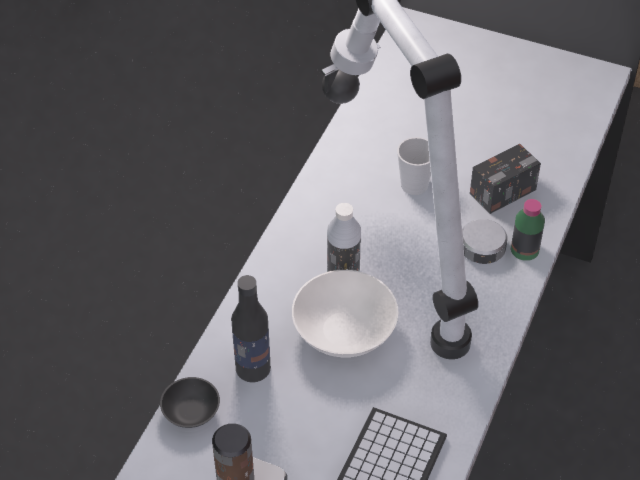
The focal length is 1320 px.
What distance is there between the bowl at (190, 402) and the bottle at (528, 231)?
1) 0.7 m
2) 1.4 m
3) 2.1 m
4) 1.0 m
-> 1)
Let me know the depth of point (581, 227).
1) 3.1 m
2) 5.6 m
3) 10.1 m
4) 1.7 m
-> 1)
what is distance between the box at (504, 178) and point (343, 229)
Round it.
-> 0.4 m
Compared with point (179, 100), is point (442, 462) farther from the camera?
1) No
2) Yes
-> 1)
Estimate depth: the bottle at (528, 231).
1) 2.3 m
2) 1.1 m
-> 1)
